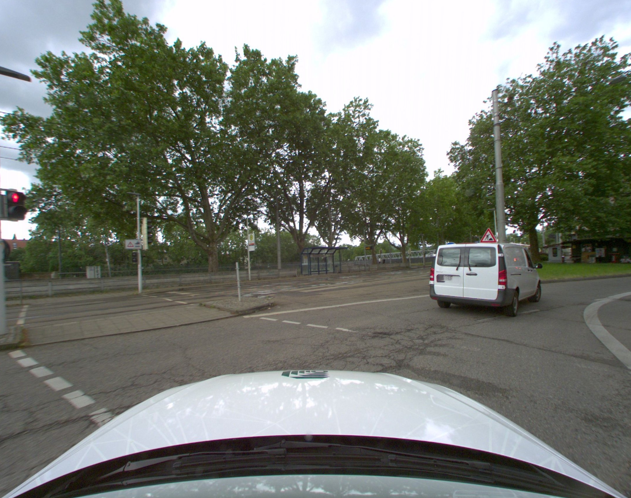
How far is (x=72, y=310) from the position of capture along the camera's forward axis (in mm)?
8525

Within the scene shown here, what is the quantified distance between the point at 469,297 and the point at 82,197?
803 inches

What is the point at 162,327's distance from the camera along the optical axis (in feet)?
19.8

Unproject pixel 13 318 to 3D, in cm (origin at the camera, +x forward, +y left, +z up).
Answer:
(731, 836, -190)

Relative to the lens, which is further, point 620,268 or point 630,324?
point 620,268

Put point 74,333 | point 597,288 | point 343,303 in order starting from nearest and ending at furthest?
1. point 74,333
2. point 343,303
3. point 597,288

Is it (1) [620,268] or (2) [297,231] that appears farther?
(2) [297,231]

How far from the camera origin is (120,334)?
17.7ft

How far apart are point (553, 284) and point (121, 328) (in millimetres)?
17981

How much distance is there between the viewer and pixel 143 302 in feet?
32.2

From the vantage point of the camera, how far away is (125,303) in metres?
9.65

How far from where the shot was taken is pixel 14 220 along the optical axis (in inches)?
213

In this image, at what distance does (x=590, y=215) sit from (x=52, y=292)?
36990 mm

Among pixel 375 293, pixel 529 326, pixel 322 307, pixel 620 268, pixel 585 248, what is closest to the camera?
pixel 529 326

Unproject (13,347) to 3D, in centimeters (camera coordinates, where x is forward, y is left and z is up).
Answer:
(455, 522, -168)

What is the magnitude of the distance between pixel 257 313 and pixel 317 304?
7.10ft

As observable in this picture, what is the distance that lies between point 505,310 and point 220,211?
90.2 ft

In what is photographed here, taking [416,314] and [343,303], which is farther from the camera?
[343,303]

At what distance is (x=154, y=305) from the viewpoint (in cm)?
904

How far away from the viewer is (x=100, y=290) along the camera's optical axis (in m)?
14.6

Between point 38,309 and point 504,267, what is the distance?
1382cm

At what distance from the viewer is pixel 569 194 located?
23.6 m

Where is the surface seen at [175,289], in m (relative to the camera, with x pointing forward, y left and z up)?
(14.85, 7.58, -2.19)
